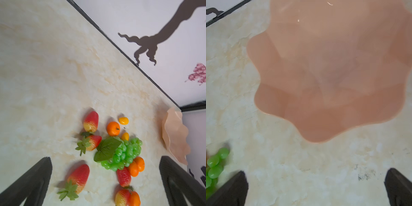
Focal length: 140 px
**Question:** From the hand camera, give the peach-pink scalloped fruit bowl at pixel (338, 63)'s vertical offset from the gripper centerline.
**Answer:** Should be 2.4 cm up.

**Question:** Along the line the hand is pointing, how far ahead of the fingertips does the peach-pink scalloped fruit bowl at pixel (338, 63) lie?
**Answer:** 19.9 cm or so.

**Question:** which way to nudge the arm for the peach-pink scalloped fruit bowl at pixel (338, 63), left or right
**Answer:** I'd say right.

